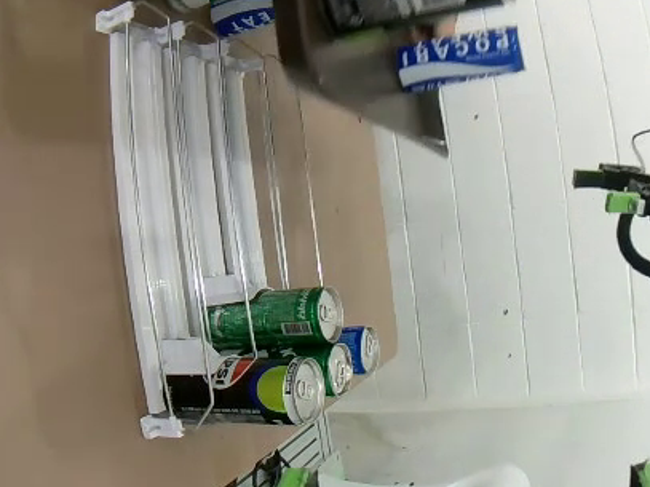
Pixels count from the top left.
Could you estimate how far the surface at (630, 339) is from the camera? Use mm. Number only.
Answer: 1129
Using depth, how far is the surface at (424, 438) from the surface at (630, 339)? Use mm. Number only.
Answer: 535
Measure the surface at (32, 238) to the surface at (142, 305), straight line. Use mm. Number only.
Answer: 122
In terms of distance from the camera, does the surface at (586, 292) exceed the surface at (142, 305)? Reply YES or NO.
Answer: YES
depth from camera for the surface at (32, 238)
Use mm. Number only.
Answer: 395
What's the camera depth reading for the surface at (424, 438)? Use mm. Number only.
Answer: 1308
